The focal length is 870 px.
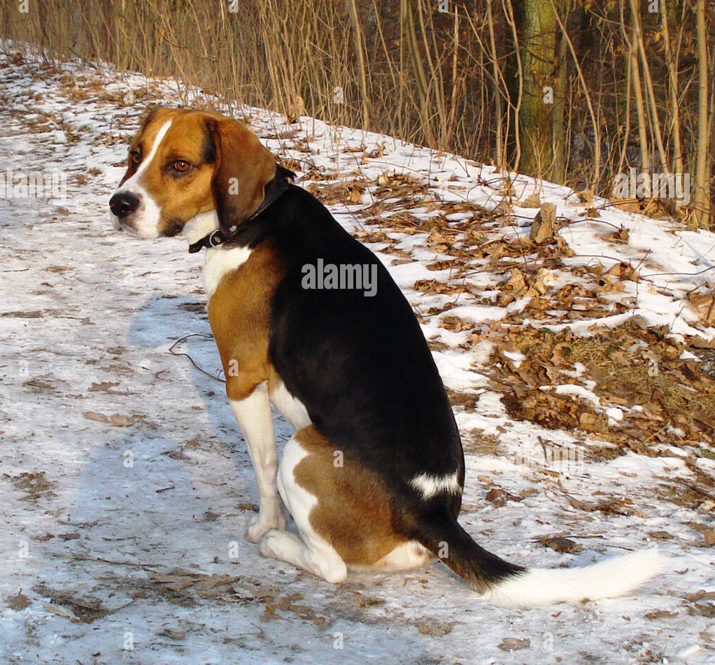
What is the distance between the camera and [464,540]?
2.98 metres

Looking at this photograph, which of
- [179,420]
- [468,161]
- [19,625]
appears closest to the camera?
[19,625]

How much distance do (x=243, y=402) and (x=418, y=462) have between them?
73 cm

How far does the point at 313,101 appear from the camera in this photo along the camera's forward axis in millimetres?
9958

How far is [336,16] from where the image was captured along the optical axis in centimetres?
999

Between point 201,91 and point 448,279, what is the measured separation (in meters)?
6.02

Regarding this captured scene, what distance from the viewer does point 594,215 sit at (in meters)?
6.51

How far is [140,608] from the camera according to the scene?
9.36 feet

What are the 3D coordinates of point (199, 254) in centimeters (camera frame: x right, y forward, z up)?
(-116, 635, 57)

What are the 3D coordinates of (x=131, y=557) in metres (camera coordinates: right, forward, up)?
(-0.82, 3.15, -0.81)

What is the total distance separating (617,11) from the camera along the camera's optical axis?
43.5 feet

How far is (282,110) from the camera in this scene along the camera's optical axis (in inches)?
397

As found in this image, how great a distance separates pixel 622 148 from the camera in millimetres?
7418

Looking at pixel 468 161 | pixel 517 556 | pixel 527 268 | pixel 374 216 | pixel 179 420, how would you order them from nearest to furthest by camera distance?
1. pixel 517 556
2. pixel 179 420
3. pixel 527 268
4. pixel 374 216
5. pixel 468 161

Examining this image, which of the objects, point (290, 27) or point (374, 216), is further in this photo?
point (290, 27)

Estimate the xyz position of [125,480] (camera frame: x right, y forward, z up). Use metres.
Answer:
(-0.98, 3.67, -0.62)

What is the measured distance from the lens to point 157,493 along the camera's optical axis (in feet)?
11.9

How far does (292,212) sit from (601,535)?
182 cm

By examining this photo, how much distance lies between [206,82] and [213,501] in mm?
8135

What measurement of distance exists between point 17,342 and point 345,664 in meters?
3.07

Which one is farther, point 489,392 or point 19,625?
point 489,392

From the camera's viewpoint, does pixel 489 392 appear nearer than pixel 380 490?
No

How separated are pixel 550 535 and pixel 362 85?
666 cm
